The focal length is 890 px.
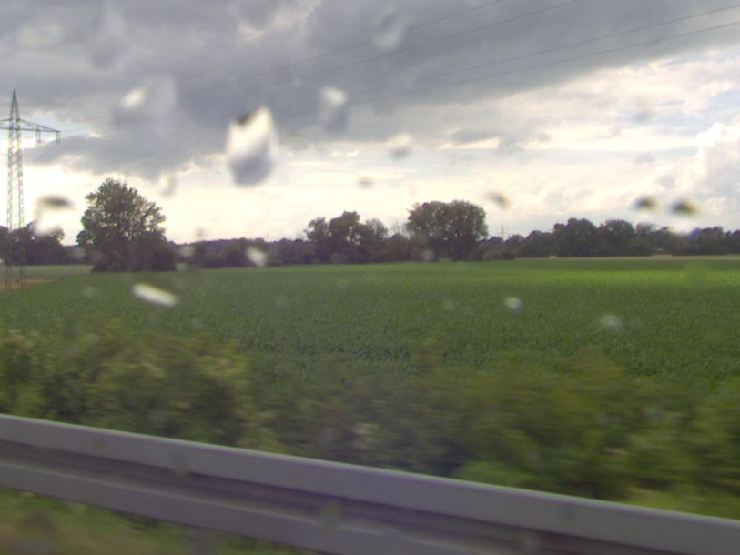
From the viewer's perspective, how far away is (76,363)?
33.5 ft

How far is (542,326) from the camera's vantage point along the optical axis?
50.7 metres

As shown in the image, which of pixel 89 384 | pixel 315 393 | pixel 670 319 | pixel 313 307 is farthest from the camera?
pixel 313 307

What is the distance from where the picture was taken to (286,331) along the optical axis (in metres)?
45.7

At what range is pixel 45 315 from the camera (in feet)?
193

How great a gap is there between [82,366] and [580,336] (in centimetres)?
3532

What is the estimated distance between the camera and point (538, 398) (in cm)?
2441

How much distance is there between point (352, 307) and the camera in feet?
211

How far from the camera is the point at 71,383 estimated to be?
9.67 m

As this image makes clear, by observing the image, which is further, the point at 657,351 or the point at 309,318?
the point at 309,318

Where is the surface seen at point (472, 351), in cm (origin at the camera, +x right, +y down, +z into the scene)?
(414, 295, 3867)

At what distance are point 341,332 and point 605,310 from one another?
2355 cm

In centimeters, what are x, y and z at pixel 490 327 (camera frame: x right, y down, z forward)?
(611, 245, 4860)

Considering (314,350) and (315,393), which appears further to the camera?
(314,350)

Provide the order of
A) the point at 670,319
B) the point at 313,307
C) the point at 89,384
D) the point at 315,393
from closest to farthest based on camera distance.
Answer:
the point at 89,384, the point at 315,393, the point at 670,319, the point at 313,307

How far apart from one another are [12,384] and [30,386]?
0.90 feet

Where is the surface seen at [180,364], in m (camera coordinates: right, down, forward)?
(-1.56, 0.68, 7.22)

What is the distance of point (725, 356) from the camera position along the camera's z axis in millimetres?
38096

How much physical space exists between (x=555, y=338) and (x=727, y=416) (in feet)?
66.9

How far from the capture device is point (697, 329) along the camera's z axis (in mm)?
47801

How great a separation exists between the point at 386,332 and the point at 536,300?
31697 mm

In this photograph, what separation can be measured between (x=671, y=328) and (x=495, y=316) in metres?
12.0

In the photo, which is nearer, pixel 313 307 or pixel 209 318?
pixel 209 318
